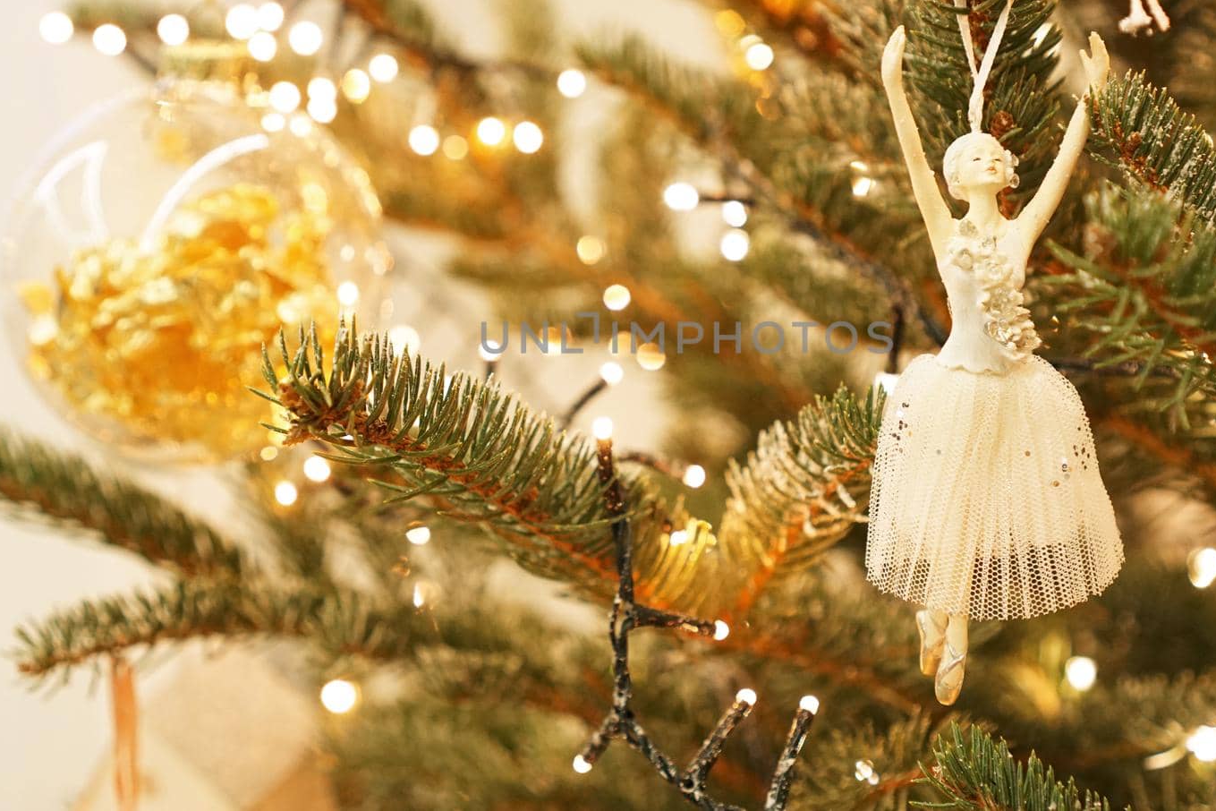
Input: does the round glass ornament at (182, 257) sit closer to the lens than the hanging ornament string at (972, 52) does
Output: No
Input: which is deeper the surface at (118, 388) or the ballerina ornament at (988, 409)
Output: That's the surface at (118, 388).
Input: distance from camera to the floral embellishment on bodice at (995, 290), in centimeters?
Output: The depth is 29.9 centimeters.
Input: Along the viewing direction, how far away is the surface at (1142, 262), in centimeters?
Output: Roughly 24.3 centimeters from the viewpoint.
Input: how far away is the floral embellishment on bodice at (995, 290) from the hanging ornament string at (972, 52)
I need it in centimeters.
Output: Straight line: 4.4 centimeters.
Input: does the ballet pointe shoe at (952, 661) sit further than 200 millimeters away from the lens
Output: Yes
